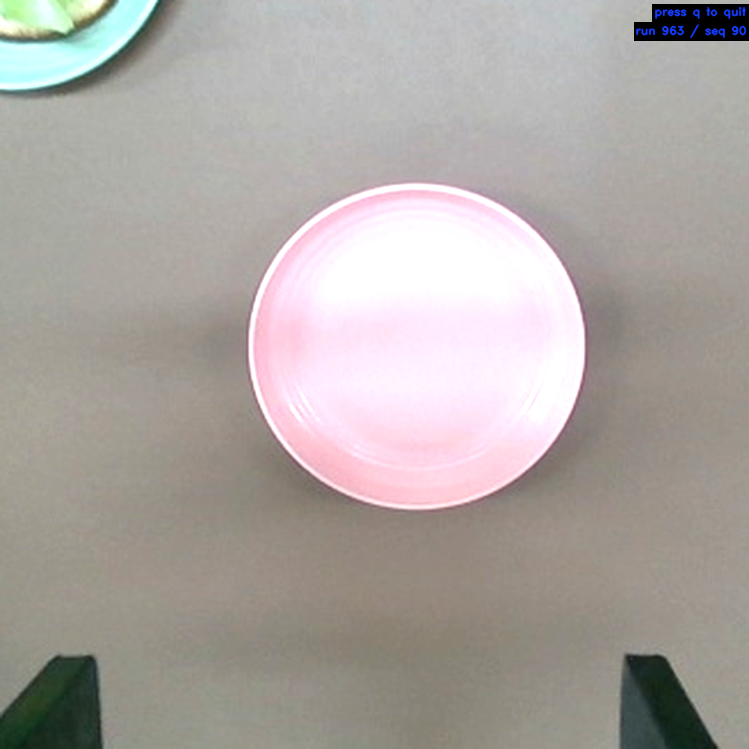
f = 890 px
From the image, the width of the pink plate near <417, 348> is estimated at 0.198m.
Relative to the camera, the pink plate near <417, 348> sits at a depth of 0.547m.
